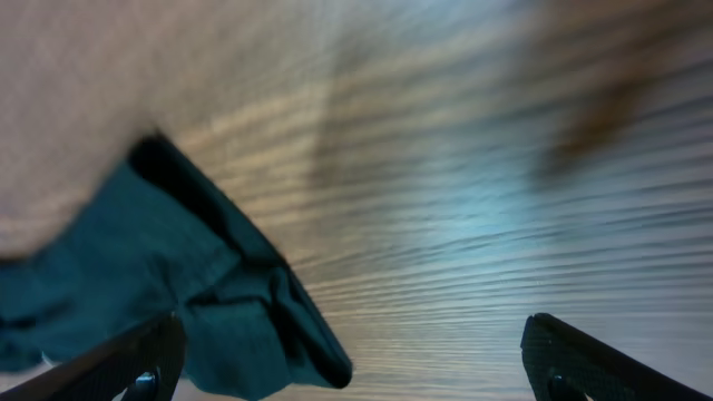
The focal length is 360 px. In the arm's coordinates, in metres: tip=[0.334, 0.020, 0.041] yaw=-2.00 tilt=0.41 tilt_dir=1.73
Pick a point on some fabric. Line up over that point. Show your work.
Fabric: at (159, 252)
Where the gripper would land: (401, 212)
Offset right in the picture: about -0.133 m
Offset up in the picture: about -0.061 m
Picture right, in the arm's axes = (cos(yaw), sin(yaw)) = (cos(-2.00), sin(-2.00)) = (-0.416, -0.909)
Picture up, in the arm's axes = (-sin(yaw), cos(yaw)) = (0.909, -0.416)
Move = offset right * picture right + offset up * picture up = -0.133 * (-0.416, -0.909) + (-0.061) * (0.909, -0.416) = (0.000, 0.146) m
New position = tip + move = (0.334, 0.020) + (0.000, 0.146) = (0.334, 0.166) m
Distance to move = sqrt(0.000^2 + 0.146^2) = 0.146 m
Lined up before the move (within 0.02 m)? 0.146 >= 0.02, so no
